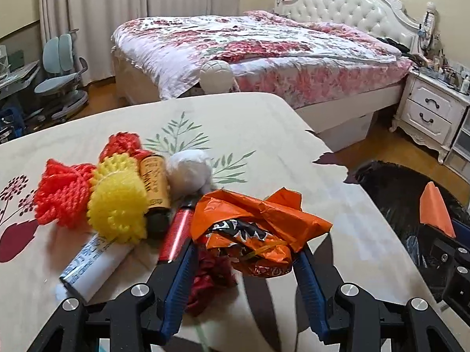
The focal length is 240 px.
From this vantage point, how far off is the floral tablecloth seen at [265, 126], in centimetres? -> The floral tablecloth seen at [265, 126] sits about 35 cm away.
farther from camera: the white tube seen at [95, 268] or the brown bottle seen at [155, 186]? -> The brown bottle, I'd say.
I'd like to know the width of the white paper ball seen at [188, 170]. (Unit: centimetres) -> About 4 cm, judging by the image.
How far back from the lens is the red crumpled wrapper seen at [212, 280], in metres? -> Roughly 0.15 m from the viewpoint.
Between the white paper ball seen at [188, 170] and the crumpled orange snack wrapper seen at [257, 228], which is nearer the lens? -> It's the crumpled orange snack wrapper.
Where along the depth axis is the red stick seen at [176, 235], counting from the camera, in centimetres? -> The depth is 17 cm.
